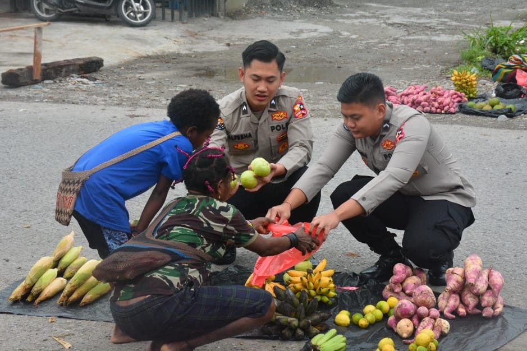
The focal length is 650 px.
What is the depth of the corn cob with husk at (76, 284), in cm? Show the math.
Edges: (99, 261), (57, 303)
Real size ≈ 34.2 cm
Apparent size = √((99 − 57)² + (303 − 261)²) = 59 px
Distance from the camera = focal length × real size ÷ apparent size = 650 × 34.2 ÷ 59 = 376.8 cm
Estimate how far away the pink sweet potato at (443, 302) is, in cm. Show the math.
Edges: (447, 291), (439, 311)
Real size ≈ 11.8 cm
Apparent size = √((447 − 439)² + (311 − 291)²) = 22 px
Distance from the camera = focal length × real size ÷ apparent size = 650 × 11.8 ÷ 22 = 348.6 cm
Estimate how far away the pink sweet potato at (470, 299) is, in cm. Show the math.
Edges: (465, 286), (479, 312)
Real size ≈ 16.4 cm
Apparent size = √((479 − 465)² + (312 − 286)²) = 30 px
Distance from the camera = focal length × real size ÷ apparent size = 650 × 16.4 ÷ 30 = 355.3 cm
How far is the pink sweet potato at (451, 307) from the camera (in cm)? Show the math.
Edges: (456, 293), (447, 318)
Real size ≈ 14.5 cm
Apparent size = √((456 − 447)² + (318 − 293)²) = 27 px
Distance from the camera = focal length × real size ÷ apparent size = 650 × 14.5 ÷ 27 = 349.1 cm
